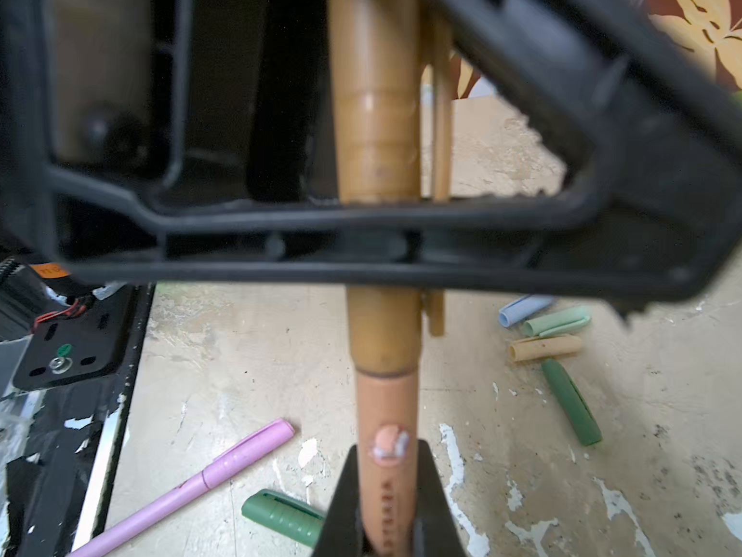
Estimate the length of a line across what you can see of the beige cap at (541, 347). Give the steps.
True span: about 6.0 cm
Endpoints: (510, 352), (582, 341)
Span in the image = sqrt((582 - 510)^2 + (352 - 341)^2) = 73 px
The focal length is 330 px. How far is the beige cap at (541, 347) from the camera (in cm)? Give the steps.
Distance = focal length * true span / span in the image = 330 * 6.0 / 73 = 27.1 cm
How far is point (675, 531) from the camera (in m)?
0.195
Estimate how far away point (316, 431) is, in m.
0.232
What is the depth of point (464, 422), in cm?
23.4
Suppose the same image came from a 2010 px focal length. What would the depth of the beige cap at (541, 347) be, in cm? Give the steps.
Distance = focal length * true span / span in the image = 2010 * 6.0 / 73 = 165.2 cm
